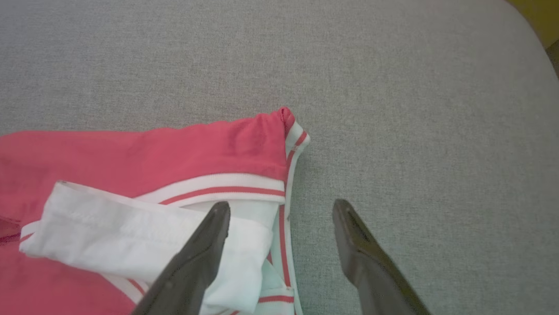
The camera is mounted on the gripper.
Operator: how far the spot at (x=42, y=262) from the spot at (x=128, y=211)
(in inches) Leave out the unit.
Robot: 3.1
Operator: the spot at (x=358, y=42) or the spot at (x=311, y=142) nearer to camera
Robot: spot at (x=311, y=142)
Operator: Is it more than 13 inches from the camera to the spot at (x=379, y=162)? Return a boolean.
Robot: false
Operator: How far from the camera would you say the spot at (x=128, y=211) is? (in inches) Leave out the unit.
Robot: 5.8
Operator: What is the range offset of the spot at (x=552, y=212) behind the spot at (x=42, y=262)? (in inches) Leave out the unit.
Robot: 1.4
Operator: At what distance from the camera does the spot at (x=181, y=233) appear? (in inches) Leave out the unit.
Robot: 5.8
